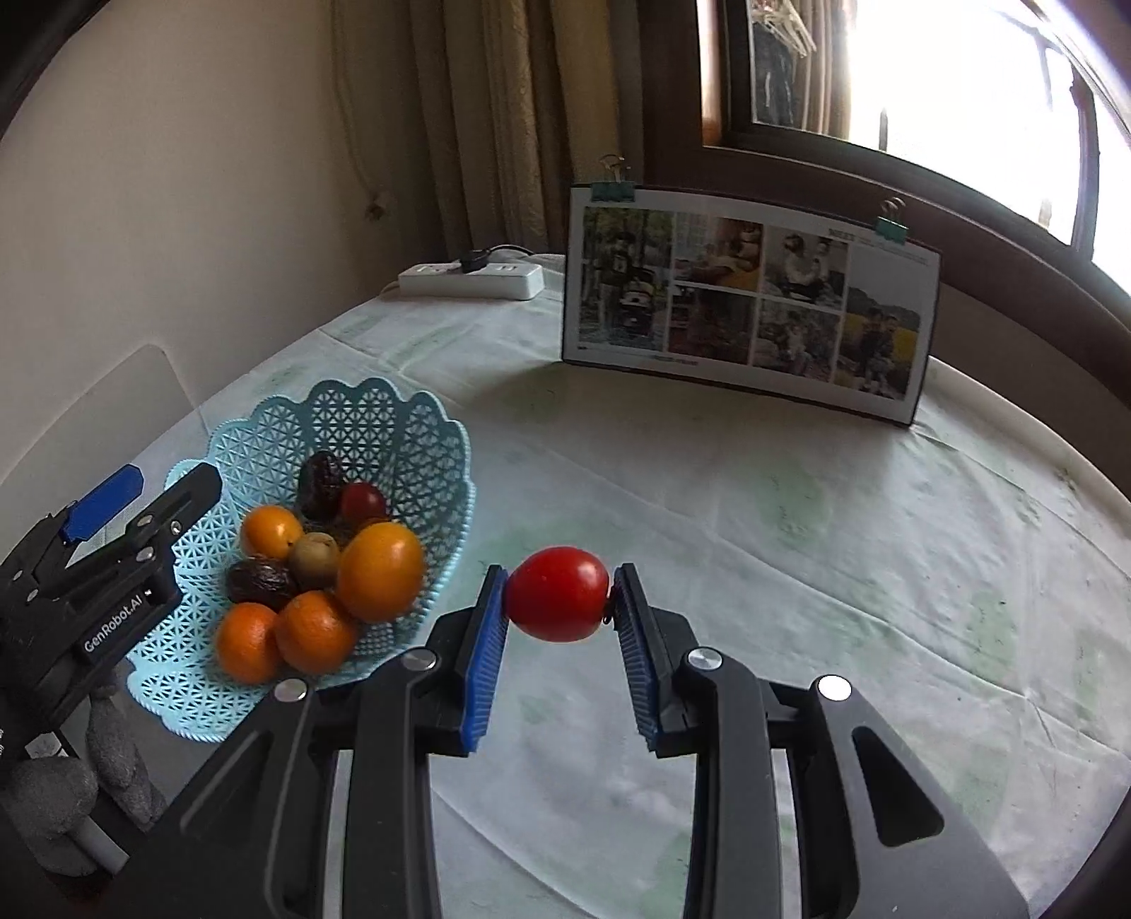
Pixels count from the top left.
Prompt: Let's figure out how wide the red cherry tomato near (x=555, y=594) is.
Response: Just about 1.1 inches.

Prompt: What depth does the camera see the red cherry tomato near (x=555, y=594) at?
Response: 4.2 inches or so.

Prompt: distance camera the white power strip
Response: Depth: 17.7 inches.

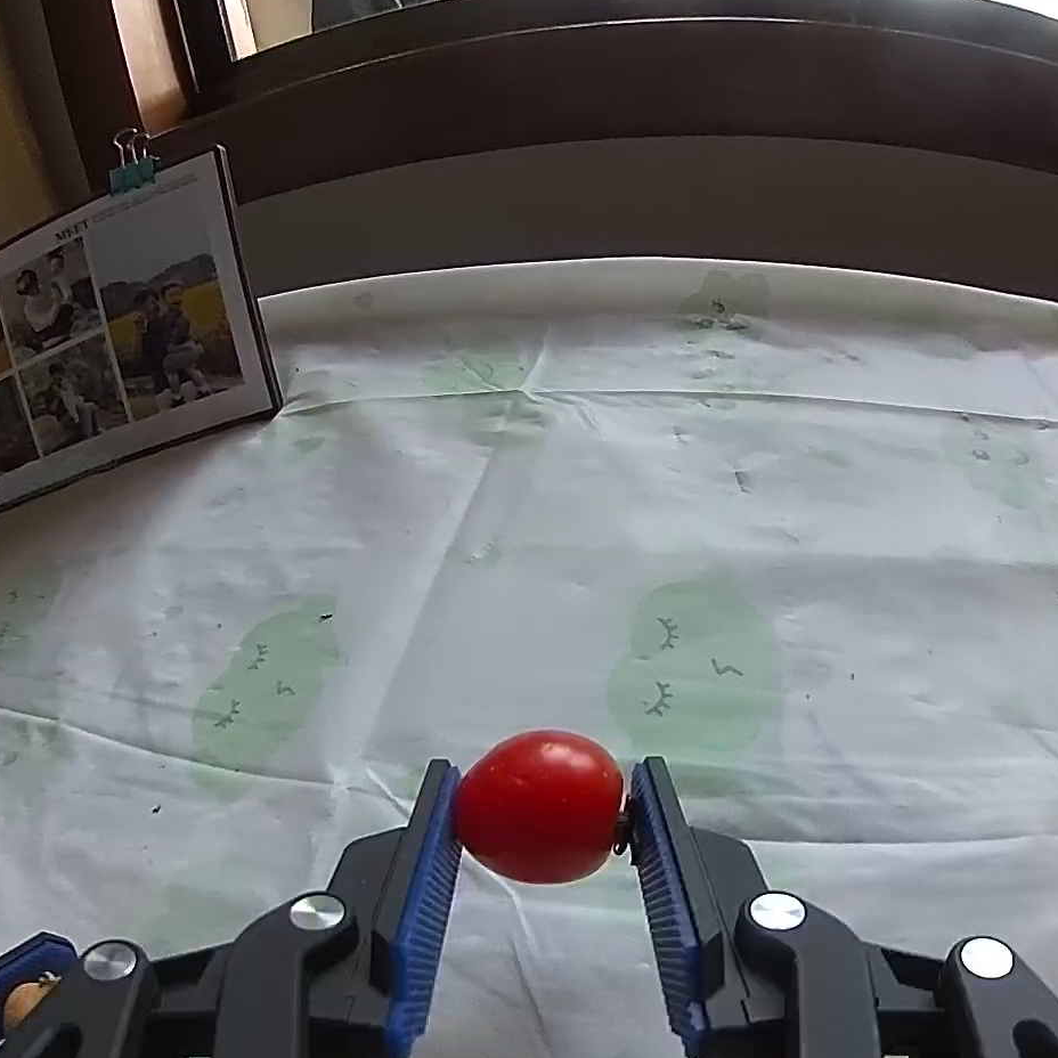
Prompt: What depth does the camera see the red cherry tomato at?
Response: 4.2 inches or so.

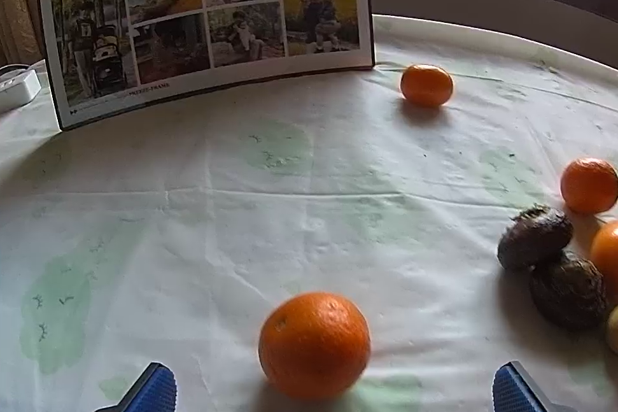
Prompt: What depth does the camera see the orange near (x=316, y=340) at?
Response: 4.8 inches or so.

